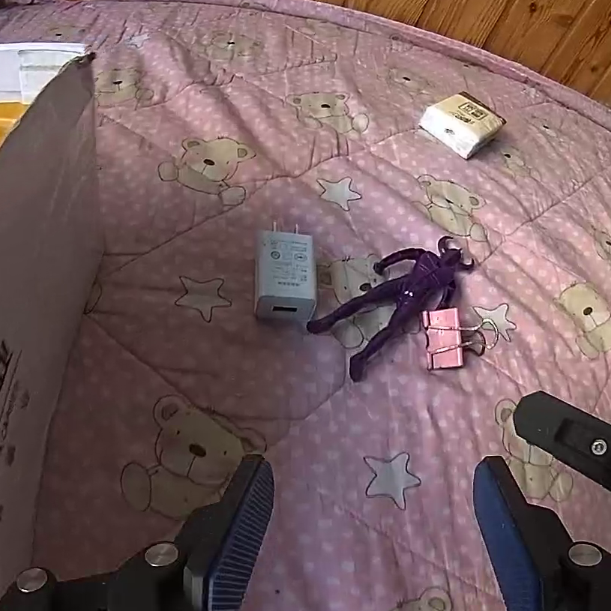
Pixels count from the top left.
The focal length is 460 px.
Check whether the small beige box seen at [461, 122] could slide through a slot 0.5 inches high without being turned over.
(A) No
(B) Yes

(A) No

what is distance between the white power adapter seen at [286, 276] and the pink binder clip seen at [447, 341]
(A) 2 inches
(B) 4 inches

(B) 4 inches

